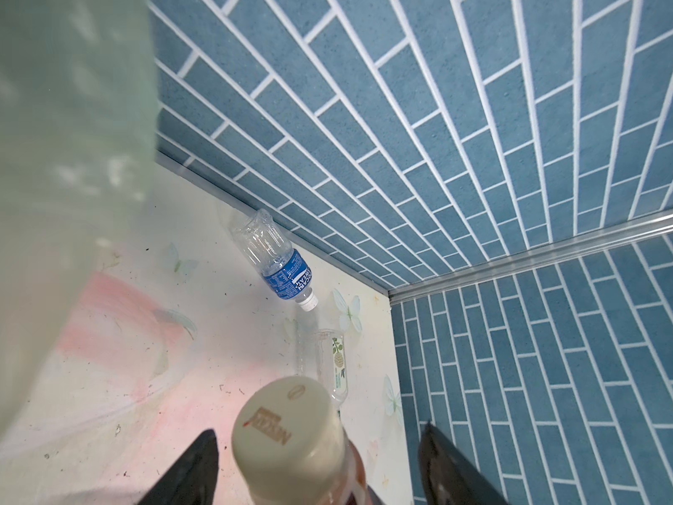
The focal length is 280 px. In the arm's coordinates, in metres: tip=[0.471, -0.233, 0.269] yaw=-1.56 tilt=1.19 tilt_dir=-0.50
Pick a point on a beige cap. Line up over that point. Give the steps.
Beige cap: at (289, 436)
Spot straight below the gripper: (315, 440)
Gap right in the picture ≈ -0.009 m
Gap up in the picture ≈ 0.001 m
Picture right, in the arm's axes = (cos(yaw), sin(yaw)) = (cos(-1.56), sin(-1.56)) = (0.011, -1.000)
Picture up, in the arm's axes = (-sin(yaw), cos(yaw)) = (1.000, 0.011)
Move = gap right × picture right + gap up × picture up = -0.009 × (0.011, -1.000) + 0.001 × (1.000, 0.011) = (0.001, 0.009) m
Target = tip + move = (0.471, -0.233) + (0.001, 0.009) = (0.472, -0.224) m
Distance to move = √(0.001² + 0.009²) = 0.009 m
Lined up already (within 0.02 m)? 0.009 < 0.02, so yes
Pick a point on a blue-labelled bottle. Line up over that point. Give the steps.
Blue-labelled bottle: at (279, 257)
Spot straight below the gripper: (315, 440)
Gap right in the picture ≈ 0.158 m (measured in the arm's xy plane; from this camera angle, the point appears left of the landing spot)
Gap up in the picture ≈ 0.210 m
Picture right, in the arm's axes = (cos(yaw), sin(yaw)) = (cos(-1.56), sin(-1.56)) = (0.011, -1.000)
Picture up, in the arm's axes = (-sin(yaw), cos(yaw)) = (1.000, 0.011)
Move = gap right × picture right + gap up × picture up = 0.158 × (0.011, -1.000) + 0.210 × (1.000, 0.011) = (0.212, -0.156) m
Target = tip + move = (0.471, -0.233) + (0.212, -0.156) = (0.683, -0.389) m
Distance to move = √(0.212² + (-0.156)²) = 0.263 m
Lined up already (within 0.02 m)? 0.263 ≥ 0.02, so no
